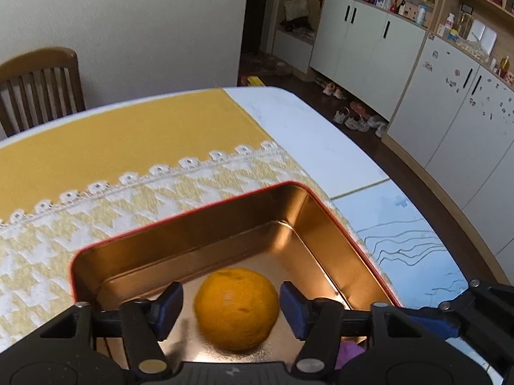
How wide is the orange seen at column 237, row 308 where the fingers would close on it? I need it in metres. A rough figure will do.
It measures about 0.05m.
Is it the wooden chair seen at column 34, row 88 or the orange seen at column 237, row 308 that's farther from the camera?
the wooden chair
